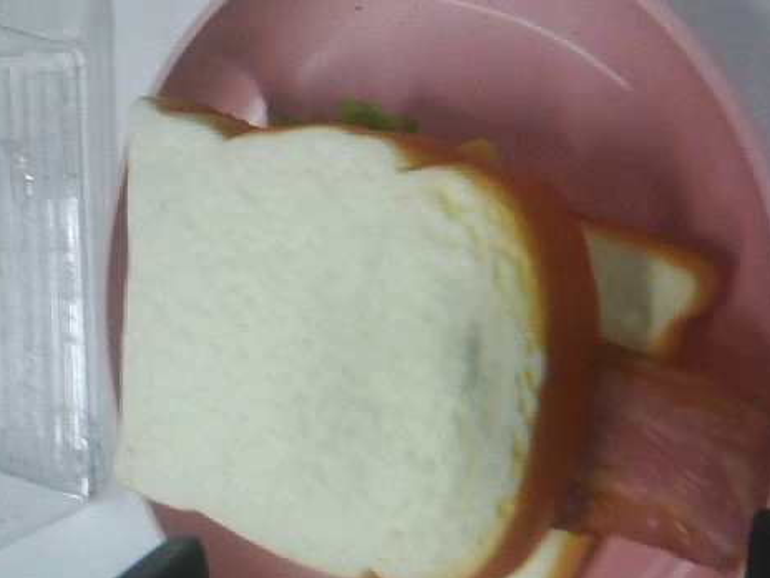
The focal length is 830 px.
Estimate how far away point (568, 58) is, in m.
0.190
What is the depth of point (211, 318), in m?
0.201
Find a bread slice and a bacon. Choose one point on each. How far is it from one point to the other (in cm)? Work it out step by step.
Bread slice: pixel (359, 331), depth ≈ 17.6 cm
Bacon: pixel (677, 465), depth ≈ 17.5 cm
Offset in the image plane ≈ 7.3 cm
Depth offset = 17.6 - 17.5 = 0.1 cm
Distance = √(offset in the image plane² + depth offset²) = √(7.3² + 0.1²) = 7.3 cm
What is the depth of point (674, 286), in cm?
17.4
